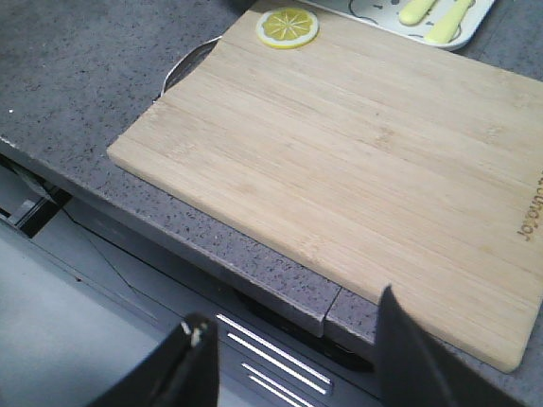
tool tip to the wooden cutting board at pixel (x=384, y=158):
10.3 inches
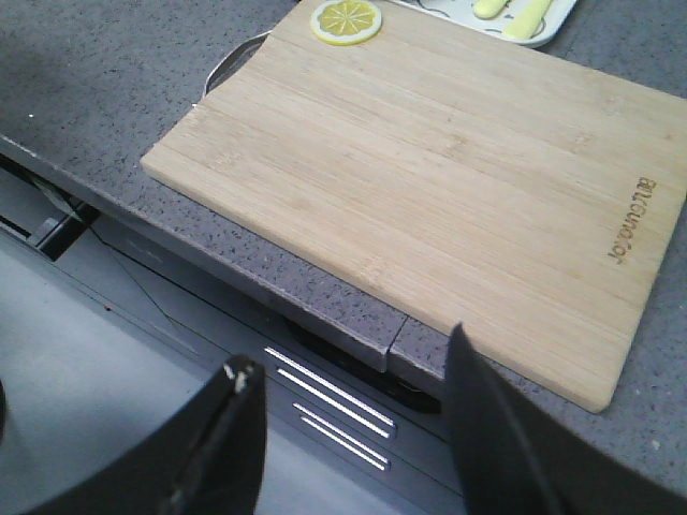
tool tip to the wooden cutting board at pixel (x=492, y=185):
10.2 inches
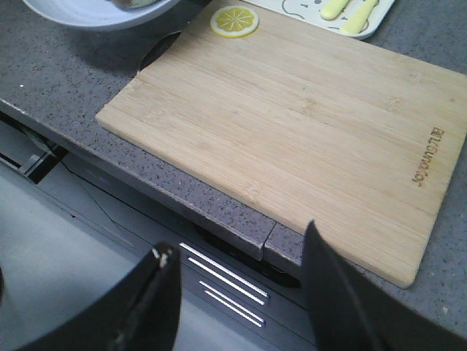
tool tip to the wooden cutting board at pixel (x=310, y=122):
10.3 inches
